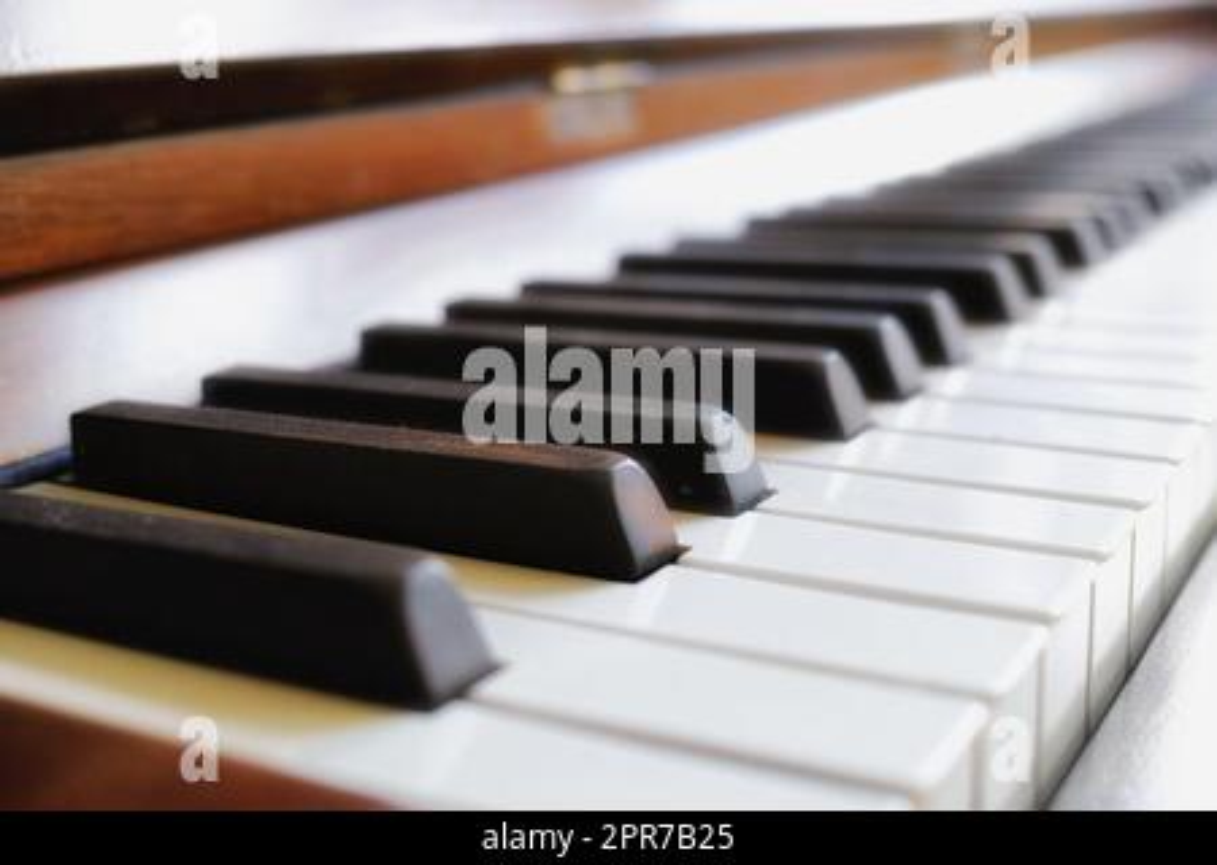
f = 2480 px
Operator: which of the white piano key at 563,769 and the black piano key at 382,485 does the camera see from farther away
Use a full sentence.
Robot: Ranking the white piano key at 563,769 and the black piano key at 382,485 by depth, the farther comes out as the black piano key.
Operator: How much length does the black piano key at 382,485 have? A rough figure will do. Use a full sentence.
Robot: Along its longest axis, the black piano key at 382,485 measures 9 centimeters.
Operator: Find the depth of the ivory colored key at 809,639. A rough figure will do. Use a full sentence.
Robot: The range from the camera to the ivory colored key at 809,639 is 32 centimeters.
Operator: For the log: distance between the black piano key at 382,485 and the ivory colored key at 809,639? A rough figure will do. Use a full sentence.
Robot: The actual distance between the black piano key at 382,485 and the ivory colored key at 809,639 is close to 7 centimeters.
